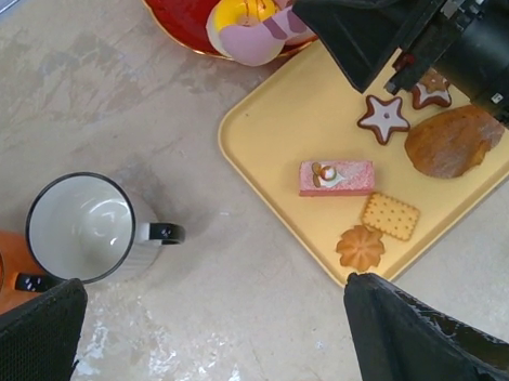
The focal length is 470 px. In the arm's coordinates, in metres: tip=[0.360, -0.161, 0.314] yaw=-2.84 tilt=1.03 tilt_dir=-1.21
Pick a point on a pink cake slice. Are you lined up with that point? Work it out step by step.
Pink cake slice: at (327, 176)
Spot straight below the gripper: (265, 293)
Gap right in the picture ≈ 0.056 m
Gap up in the picture ≈ 0.100 m
Picture right, in the arm's axes = (cos(yaw), sin(yaw)) = (cos(-2.84), sin(-2.84)) = (-0.955, -0.297)
Picture up, in the arm's axes = (-sin(yaw), cos(yaw)) = (0.297, -0.955)
Move = gap right × picture right + gap up × picture up = 0.056 × (-0.955, -0.297) + 0.100 × (0.297, -0.955) = (-0.024, -0.112) m
New position = tip + move = (0.360, -0.161) + (-0.024, -0.112) = (0.336, -0.273) m
Length of the move = √((-0.024)² + (-0.112)²) = 0.115 m
Lined up (within 0.02 m)? 0.115 ≥ 0.02, so no
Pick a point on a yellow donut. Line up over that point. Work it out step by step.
Yellow donut: at (245, 7)
Spot straight below the gripper: (265, 293)
Gap right in the picture ≈ -0.012 m
Gap up in the picture ≈ 0.226 m
Picture right, in the arm's axes = (cos(yaw), sin(yaw)) = (cos(-2.84), sin(-2.84)) = (-0.955, -0.297)
Picture up, in the arm's axes = (-sin(yaw), cos(yaw)) = (0.297, -0.955)
Move = gap right × picture right + gap up × picture up = -0.012 × (-0.955, -0.297) + 0.226 × (0.297, -0.955) = (0.079, -0.212) m
New position = tip + move = (0.360, -0.161) + (0.079, -0.212) = (0.439, -0.373) m
Length of the move = √(0.079² + (-0.212)²) = 0.226 m
Lined up to begin with (within 0.02 m)? 0.226 ≥ 0.02, so no
